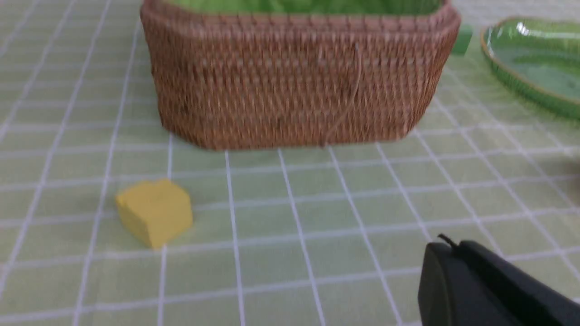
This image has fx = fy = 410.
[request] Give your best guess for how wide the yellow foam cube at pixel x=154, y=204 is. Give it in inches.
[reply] Maybe 1.8 in.
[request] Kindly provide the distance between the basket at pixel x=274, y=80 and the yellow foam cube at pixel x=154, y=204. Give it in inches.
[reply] Roughly 5.3 in.
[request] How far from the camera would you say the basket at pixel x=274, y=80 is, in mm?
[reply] Around 325 mm.
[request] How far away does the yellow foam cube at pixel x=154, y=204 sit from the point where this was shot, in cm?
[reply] Around 26.7 cm.
